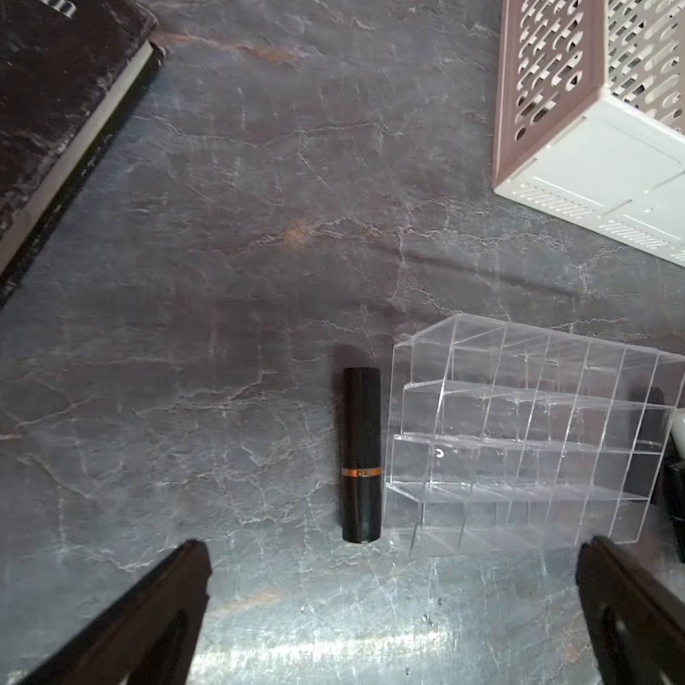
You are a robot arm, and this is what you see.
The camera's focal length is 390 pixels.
Q1. hmm, the organizer at column 530, row 417... left of my hand or right? Tell me briefly.
A1. My answer: right.

Q2. What is the distance between the camera and the organizer at column 530, row 417 (millimeters)? Answer in a sentence.
A2. I'd estimate 249 millimeters.

